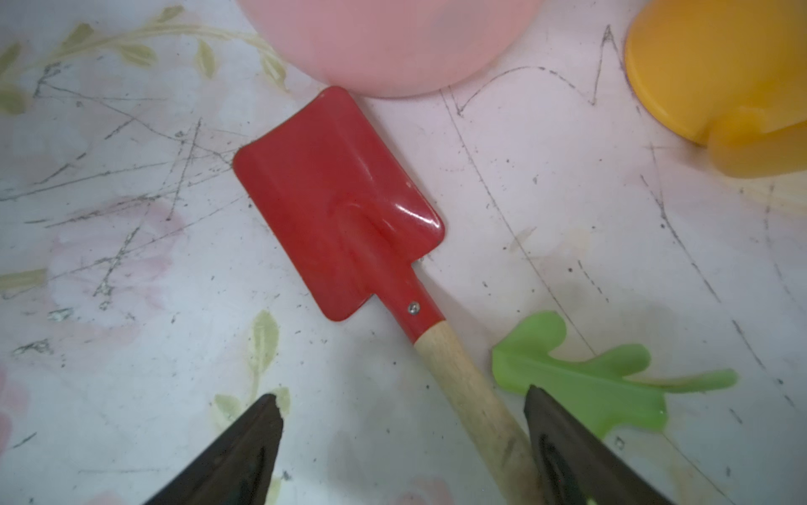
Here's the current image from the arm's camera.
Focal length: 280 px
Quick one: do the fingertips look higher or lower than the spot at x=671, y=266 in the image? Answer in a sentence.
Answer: In the image, the fingertips appear lower than the spot at x=671, y=266.
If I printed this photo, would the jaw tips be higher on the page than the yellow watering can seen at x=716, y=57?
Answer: No.
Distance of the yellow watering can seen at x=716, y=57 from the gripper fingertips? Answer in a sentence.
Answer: The yellow watering can seen at x=716, y=57 lies roughly 18 centimetres from the fingertips.
